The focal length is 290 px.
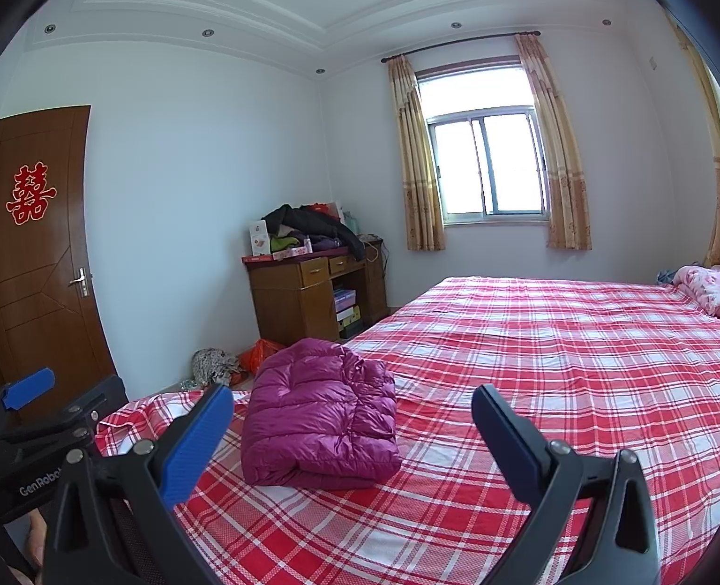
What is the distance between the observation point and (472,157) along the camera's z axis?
7.127 feet

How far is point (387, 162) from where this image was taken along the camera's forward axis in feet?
8.266

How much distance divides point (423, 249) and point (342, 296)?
80.6 cm

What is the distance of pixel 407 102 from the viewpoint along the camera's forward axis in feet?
7.133

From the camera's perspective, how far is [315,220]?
221.4 cm

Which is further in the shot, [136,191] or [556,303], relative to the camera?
[136,191]

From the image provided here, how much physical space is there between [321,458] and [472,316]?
746 millimetres

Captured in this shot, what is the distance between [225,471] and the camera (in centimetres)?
34.1

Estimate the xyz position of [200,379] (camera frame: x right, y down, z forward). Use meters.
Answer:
(-1.058, 0.575, 1.652)

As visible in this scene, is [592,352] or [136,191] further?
[136,191]

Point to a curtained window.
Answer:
(483, 166)

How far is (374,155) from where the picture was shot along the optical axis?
2569 millimetres

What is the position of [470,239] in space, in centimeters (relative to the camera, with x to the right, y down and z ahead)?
(93.8, -45.5, 229.6)

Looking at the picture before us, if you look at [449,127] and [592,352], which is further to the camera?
[449,127]

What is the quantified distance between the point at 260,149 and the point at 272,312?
4.493ft

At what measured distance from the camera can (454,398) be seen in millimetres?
492

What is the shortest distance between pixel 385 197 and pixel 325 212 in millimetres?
594

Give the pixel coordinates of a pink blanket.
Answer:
(705,287)

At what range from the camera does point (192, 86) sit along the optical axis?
1.520m
